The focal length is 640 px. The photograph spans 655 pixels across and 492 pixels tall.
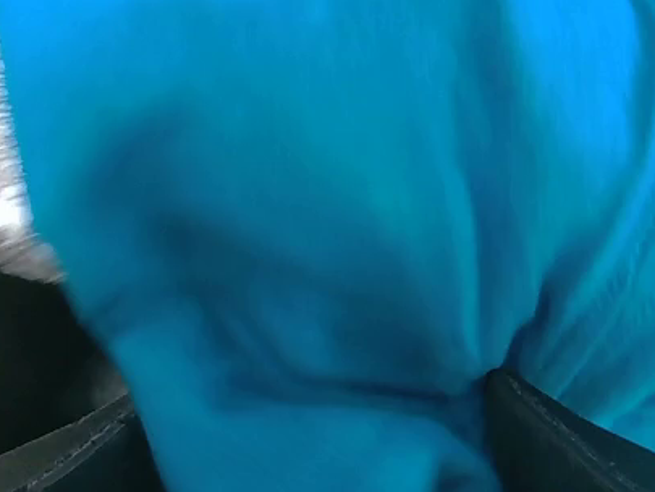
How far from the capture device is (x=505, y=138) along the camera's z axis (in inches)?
5.21

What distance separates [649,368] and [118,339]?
11.0 cm

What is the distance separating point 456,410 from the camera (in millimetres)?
129

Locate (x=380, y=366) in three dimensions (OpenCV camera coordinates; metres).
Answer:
(0.011, 0.024, 0.126)

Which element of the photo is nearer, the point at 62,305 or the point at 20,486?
the point at 20,486

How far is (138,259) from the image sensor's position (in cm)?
12.9

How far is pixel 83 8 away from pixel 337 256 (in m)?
0.07

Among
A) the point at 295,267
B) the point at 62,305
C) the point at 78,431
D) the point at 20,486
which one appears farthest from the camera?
the point at 62,305

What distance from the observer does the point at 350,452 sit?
0.374 feet

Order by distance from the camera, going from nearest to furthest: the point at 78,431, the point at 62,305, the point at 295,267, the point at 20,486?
1. the point at 20,486
2. the point at 78,431
3. the point at 295,267
4. the point at 62,305

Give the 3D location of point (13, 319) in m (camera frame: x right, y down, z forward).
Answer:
(-0.081, 0.019, 0.164)

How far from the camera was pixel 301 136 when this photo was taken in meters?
0.13

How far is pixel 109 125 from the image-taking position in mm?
130

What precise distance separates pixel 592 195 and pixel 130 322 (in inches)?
3.79

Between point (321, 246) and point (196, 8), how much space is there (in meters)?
0.06

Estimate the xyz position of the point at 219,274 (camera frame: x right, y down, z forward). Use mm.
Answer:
(-22, 6, 128)

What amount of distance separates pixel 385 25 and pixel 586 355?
0.264 feet

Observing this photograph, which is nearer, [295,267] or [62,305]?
[295,267]

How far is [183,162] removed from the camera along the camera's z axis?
129 mm

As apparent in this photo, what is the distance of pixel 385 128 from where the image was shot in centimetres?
13.1

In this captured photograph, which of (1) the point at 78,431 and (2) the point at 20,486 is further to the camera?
(1) the point at 78,431

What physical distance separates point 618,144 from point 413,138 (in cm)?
4.2

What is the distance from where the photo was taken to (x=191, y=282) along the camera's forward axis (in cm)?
12.9
